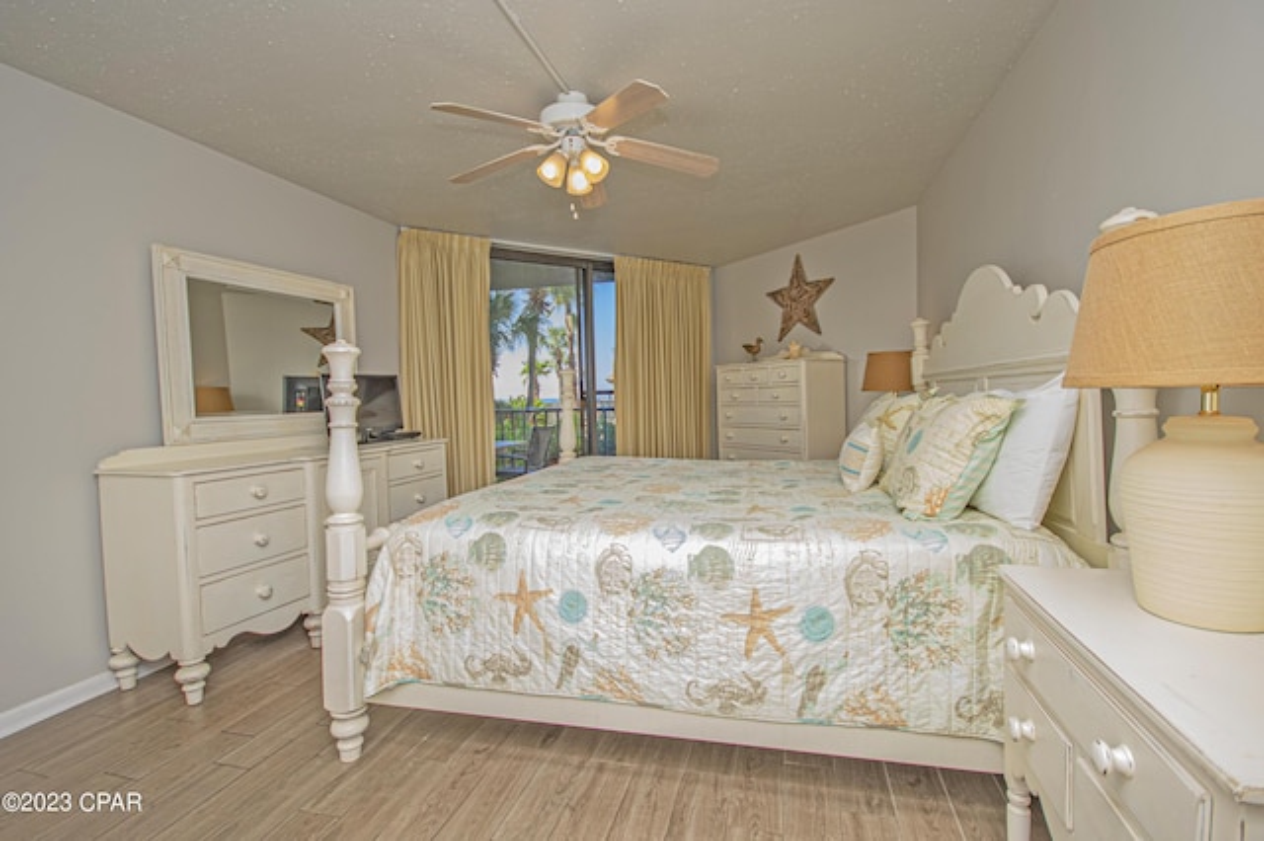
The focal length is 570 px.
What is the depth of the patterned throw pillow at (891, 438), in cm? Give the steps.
Opposite edges: (920, 394), (874, 481)
Physical size: about 39.4 cm
Apparent size = sqrt((920 - 874)^2 + (481 - 394)^2) = 98 px
Depth = focal length * physical size / apparent size = 570 * 39.4 / 98 = 229.2 cm
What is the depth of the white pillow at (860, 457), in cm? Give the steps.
Opposite edges: (862, 421), (861, 491)
Physical size: about 25.8 cm
Apparent size = sqrt((862 - 861)^2 + (491 - 421)^2) = 70 px
Depth = focal length * physical size / apparent size = 570 * 25.8 / 70 = 210.1 cm
